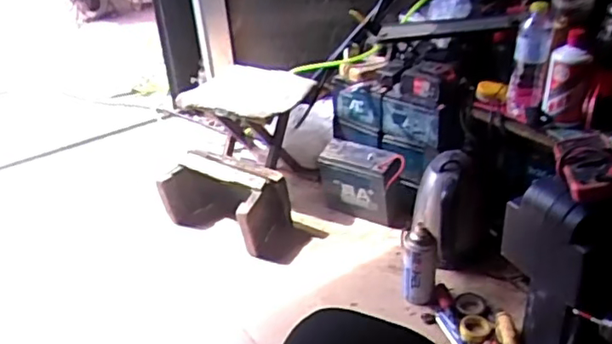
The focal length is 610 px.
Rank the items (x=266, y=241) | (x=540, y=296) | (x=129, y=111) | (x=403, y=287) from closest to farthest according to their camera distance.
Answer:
(x=540, y=296)
(x=403, y=287)
(x=266, y=241)
(x=129, y=111)

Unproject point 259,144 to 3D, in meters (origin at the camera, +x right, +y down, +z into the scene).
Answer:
(-0.132, -0.078, 1.718)

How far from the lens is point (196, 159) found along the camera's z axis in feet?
4.735

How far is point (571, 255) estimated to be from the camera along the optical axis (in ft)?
2.779

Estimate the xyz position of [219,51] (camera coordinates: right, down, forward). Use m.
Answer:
(-0.245, -0.340, 1.733)

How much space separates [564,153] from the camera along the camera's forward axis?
2.902 ft

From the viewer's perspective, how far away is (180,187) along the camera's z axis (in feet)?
4.836

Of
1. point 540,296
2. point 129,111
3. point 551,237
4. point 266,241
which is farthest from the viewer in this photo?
point 129,111

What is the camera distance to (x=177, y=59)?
6.073 ft

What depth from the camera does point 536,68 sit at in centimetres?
125.9

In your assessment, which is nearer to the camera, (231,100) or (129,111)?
(231,100)

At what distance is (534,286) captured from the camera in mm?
1003

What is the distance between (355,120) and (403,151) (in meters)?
0.159

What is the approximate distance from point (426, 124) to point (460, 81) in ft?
0.445

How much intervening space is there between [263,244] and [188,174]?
24.9 centimetres

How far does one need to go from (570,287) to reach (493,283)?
1.258ft

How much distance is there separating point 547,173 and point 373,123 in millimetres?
424

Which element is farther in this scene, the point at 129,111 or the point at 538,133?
the point at 129,111

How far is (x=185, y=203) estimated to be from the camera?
59.01 inches

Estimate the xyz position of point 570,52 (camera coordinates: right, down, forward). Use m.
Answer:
(0.517, -0.234, 1.169)

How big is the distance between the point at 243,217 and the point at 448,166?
45.8 centimetres

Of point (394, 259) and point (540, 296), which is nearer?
point (540, 296)

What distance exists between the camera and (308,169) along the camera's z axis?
1.671 m
